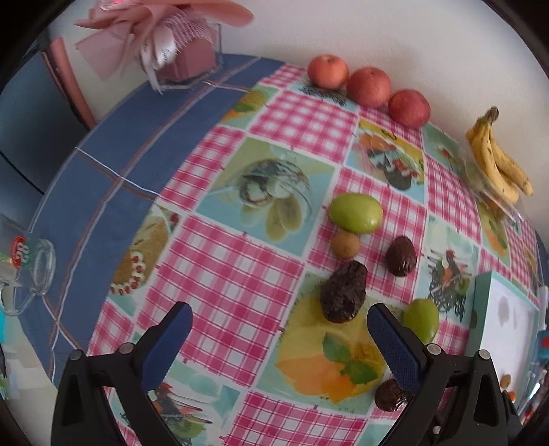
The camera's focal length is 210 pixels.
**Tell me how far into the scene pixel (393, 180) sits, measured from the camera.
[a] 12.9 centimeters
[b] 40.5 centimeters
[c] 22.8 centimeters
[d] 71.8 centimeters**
[c] 22.8 centimeters

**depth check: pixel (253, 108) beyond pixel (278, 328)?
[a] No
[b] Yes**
[b] Yes

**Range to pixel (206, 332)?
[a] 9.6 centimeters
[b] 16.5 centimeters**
[b] 16.5 centimeters

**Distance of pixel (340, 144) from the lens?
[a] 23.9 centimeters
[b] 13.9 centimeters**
[a] 23.9 centimeters

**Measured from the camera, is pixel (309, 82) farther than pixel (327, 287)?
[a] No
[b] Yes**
[b] Yes

